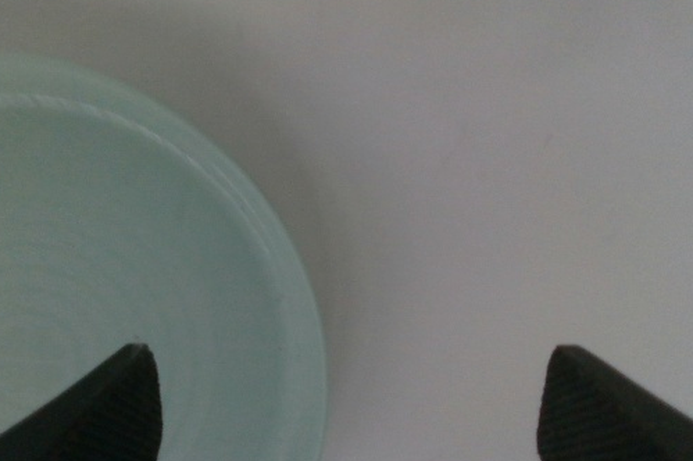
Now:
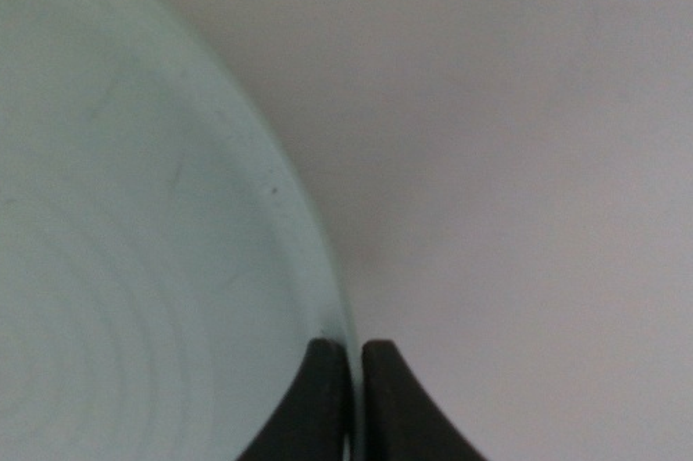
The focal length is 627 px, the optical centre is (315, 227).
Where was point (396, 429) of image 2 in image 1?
on the gripper
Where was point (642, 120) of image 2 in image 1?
[495, 171]
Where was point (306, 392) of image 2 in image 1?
on the gripper
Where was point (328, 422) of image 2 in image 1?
on the gripper
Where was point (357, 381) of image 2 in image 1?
on the gripper
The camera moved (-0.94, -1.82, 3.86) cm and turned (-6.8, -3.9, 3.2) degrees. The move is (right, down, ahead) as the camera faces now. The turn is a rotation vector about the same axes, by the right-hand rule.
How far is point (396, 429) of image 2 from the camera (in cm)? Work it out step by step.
In image 1: it moves with the camera, so can't triangulate
Estimated depth ~ 8.5 cm
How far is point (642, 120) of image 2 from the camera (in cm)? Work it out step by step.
In image 1: (495, 171)
Lens distortion: small
With the camera's turn undone = (495, 171) rotated by (6.8, 3.9, -3.2) degrees = (540, 81)
Disparity in x = 540 - 642 = -102 px
Pixels from centre = 540 - 315 = 225 px
Depth = (focal length * move right - pixels from centre * move ahead) / disparity = (627 * (-0.94) - 225 * 3.86) / (-102) = (-589.38 - 868.5) / (-102) = -1457.88 / (-102) = 14.3 cm
